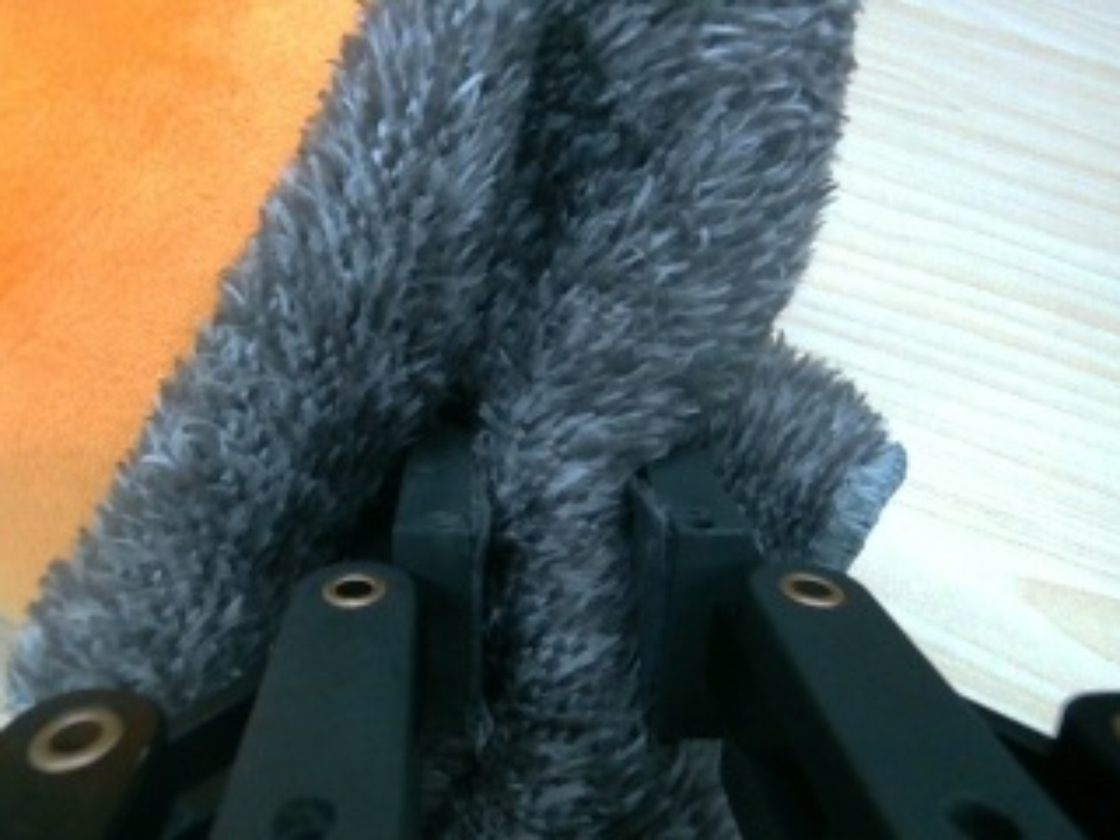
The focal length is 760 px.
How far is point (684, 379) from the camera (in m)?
0.086
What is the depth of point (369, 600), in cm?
6.8
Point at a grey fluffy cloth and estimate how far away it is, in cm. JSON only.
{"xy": [526, 257], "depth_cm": 8.9}
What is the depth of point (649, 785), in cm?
8.3
